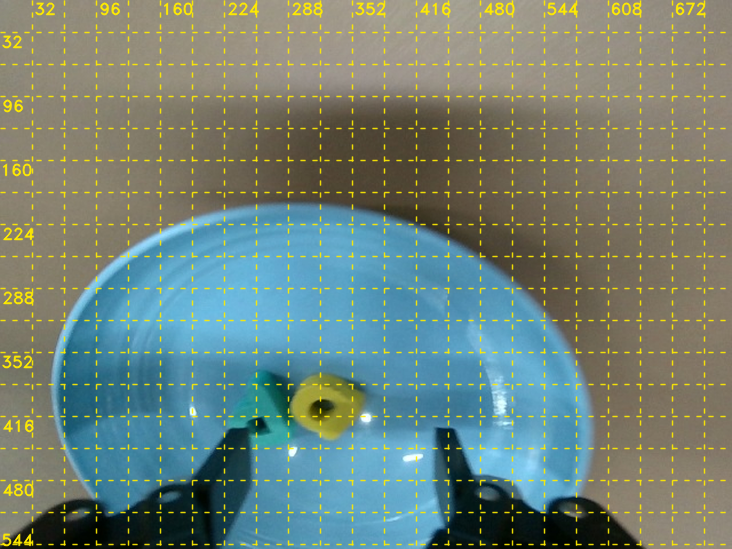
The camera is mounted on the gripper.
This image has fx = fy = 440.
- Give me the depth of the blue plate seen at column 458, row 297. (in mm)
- That's 152 millimeters.
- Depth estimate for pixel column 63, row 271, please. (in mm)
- 167 millimeters, roughly.
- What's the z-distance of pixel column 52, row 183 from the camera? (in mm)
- About 153 millimeters.
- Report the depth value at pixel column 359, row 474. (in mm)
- I'd estimate 194 millimeters.
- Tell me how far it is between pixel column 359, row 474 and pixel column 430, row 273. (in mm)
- Just about 101 millimeters.
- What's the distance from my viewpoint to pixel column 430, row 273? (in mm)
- The camera is 149 millimeters from pixel column 430, row 273.
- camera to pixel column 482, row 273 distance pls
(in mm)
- It's 137 millimeters away.
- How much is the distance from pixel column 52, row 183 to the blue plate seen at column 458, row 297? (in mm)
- 146 millimeters
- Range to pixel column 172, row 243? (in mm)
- Estimated at 141 millimeters.
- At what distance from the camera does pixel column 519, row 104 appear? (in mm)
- Estimated at 132 millimeters.
